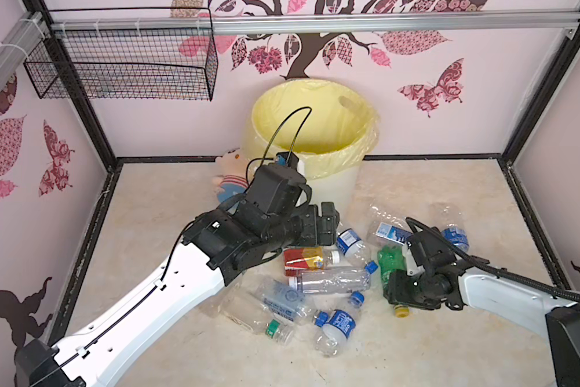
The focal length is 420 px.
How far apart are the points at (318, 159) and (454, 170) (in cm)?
57.2
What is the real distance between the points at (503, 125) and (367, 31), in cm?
55.8
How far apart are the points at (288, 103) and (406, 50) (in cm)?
32.3
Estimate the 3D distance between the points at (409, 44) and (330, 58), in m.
0.19
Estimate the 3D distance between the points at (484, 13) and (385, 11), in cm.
22.3
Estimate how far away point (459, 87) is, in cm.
113.0
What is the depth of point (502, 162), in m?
1.26
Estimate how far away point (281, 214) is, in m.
0.55
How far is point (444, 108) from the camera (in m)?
1.18
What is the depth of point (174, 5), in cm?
92.5
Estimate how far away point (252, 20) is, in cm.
94.7
